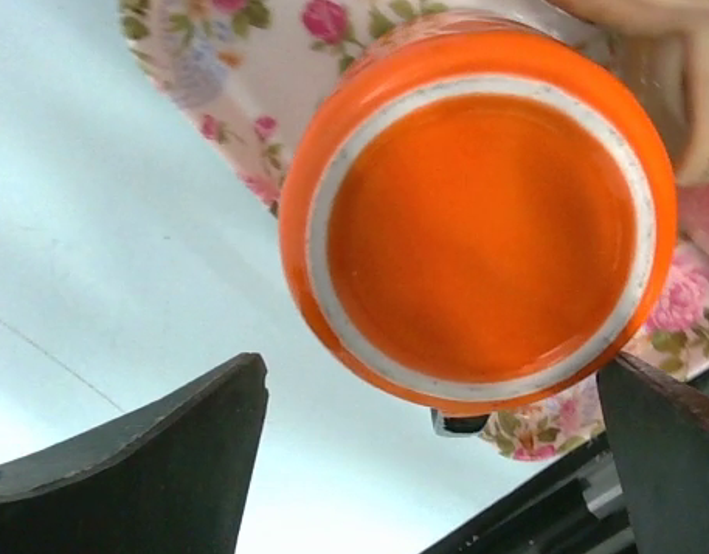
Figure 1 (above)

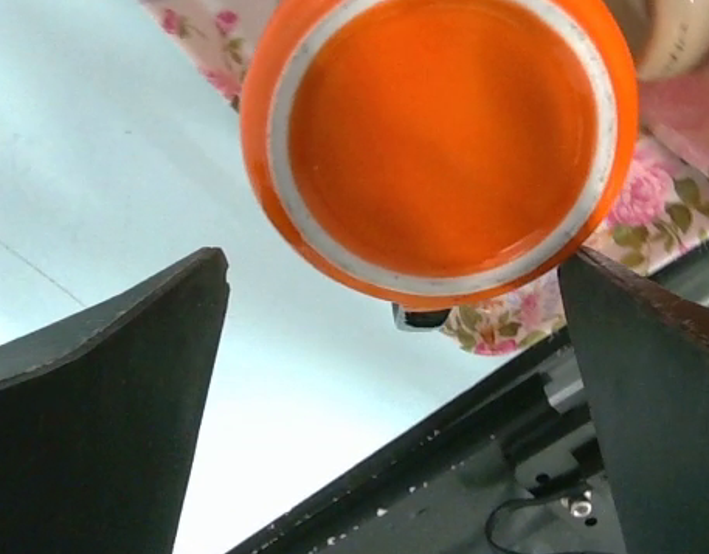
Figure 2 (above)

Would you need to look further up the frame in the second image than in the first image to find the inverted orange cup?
yes
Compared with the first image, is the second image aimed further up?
no
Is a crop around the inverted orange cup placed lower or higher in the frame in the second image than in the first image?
higher
